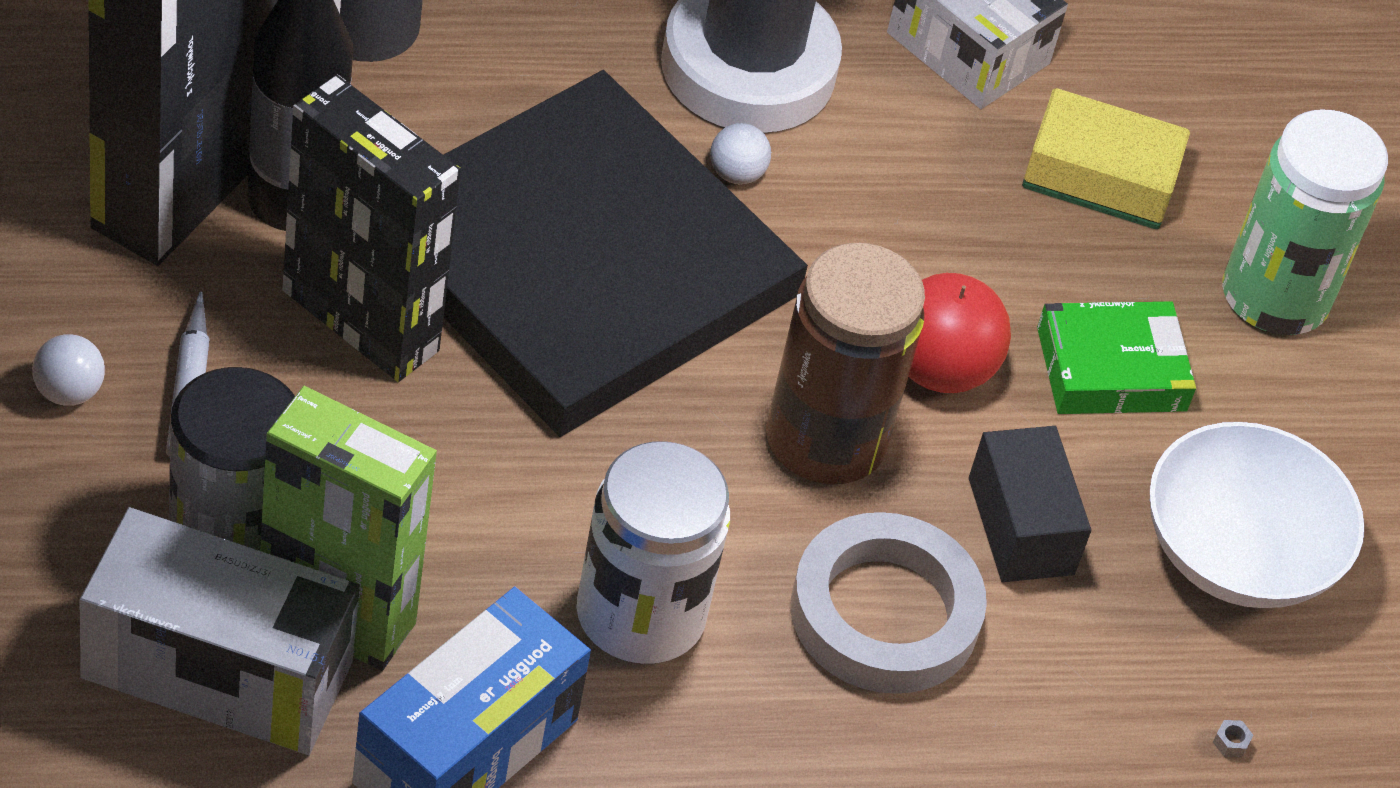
Compare the sponge at (1106, 158) with the jar at (653, 552): which one is closer to the camera?
=> Weighing the sponge at (1106, 158) against the jar at (653, 552) for camera distance, the nearer is the jar.
Could you estimate how far the box at (369, 227) is from the camera?
=> The range from the camera to the box at (369, 227) is 2.05 meters.
Quick one: depth of pixel (979, 150)?
=> The photo places pixel (979, 150) at a depth of 2.32 meters.
If I'm looking through this camera, how far away is pixel (1374, 502)?
=> The depth of pixel (1374, 502) is 2.18 meters.
Where along the depth axis is pixel (1328, 479), counting from the camera?
=> The depth at pixel (1328, 479) is 2.14 meters.
depth of pixel (389, 201)
=> Measured from the camera, pixel (389, 201) is 2.02 meters away.
